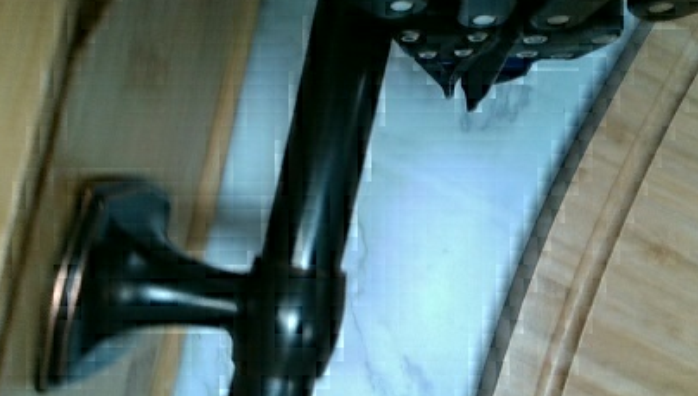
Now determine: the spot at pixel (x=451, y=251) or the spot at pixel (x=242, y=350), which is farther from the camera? spot at pixel (x=451, y=251)
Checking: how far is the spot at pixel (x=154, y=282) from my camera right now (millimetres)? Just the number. 124
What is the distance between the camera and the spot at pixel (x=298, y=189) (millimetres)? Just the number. 125
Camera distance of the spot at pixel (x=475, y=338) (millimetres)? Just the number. 212
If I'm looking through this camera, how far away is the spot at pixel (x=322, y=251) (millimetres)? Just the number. 125
